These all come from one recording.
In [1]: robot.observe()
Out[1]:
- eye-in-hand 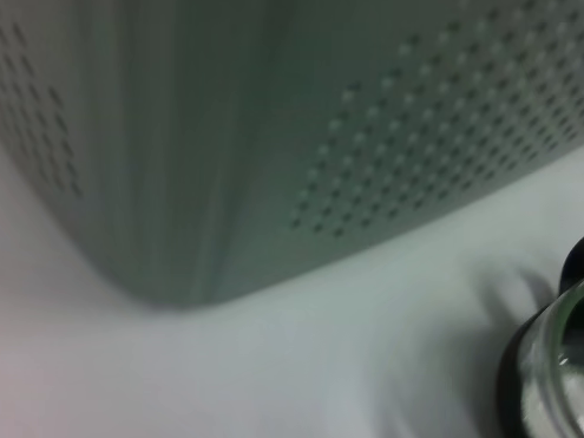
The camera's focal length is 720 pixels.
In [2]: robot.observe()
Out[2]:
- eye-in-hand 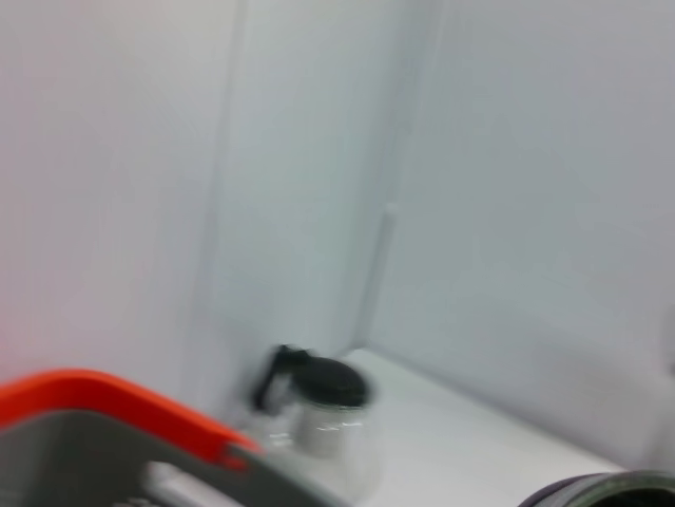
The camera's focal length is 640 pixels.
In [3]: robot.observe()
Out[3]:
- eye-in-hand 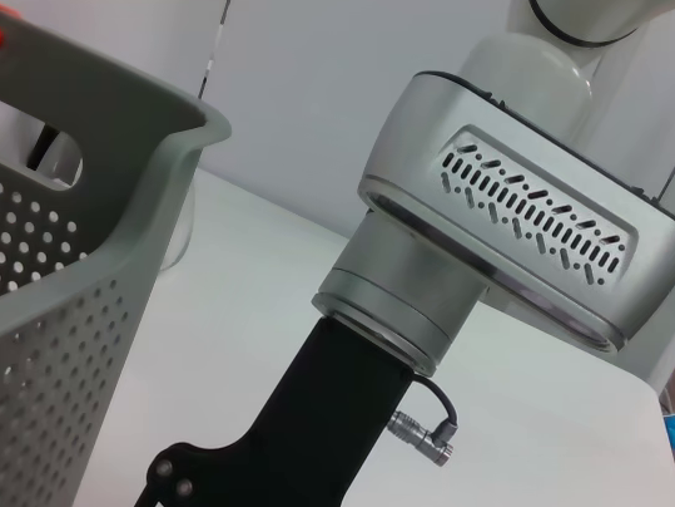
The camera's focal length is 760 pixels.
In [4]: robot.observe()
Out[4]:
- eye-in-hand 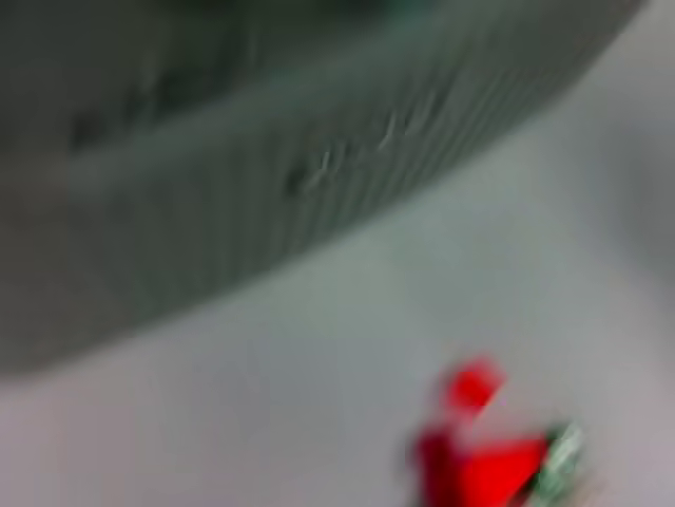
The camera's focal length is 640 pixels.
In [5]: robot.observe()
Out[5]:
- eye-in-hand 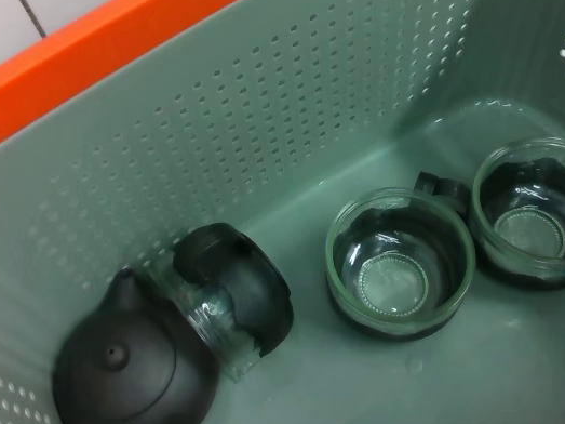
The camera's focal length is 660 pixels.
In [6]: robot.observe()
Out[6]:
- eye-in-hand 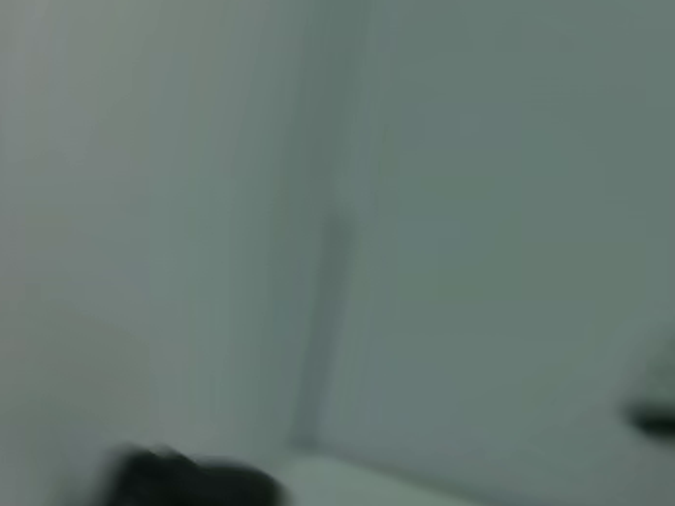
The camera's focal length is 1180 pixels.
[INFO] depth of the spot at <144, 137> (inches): 27.8
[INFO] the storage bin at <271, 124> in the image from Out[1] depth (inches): 5.9
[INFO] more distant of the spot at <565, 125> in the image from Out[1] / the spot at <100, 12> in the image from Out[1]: spot at <565, 125> in the image from Out[1]
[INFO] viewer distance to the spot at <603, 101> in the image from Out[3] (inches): 31.4
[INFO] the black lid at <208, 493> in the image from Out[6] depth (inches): 25.7
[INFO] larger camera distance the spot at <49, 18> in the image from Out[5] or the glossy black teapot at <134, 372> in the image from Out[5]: glossy black teapot at <134, 372> in the image from Out[5]
